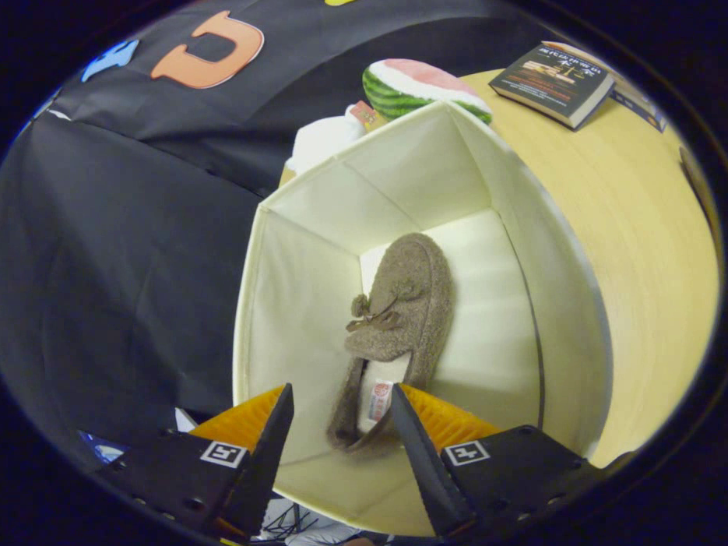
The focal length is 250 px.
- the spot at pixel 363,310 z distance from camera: 23.3 cm.
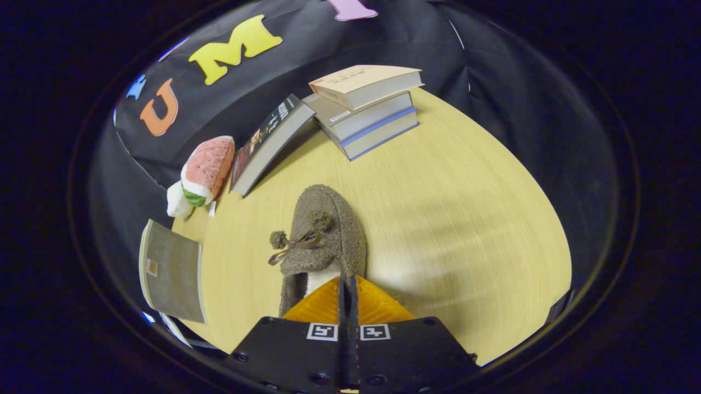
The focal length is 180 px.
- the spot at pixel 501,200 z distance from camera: 16.5 cm.
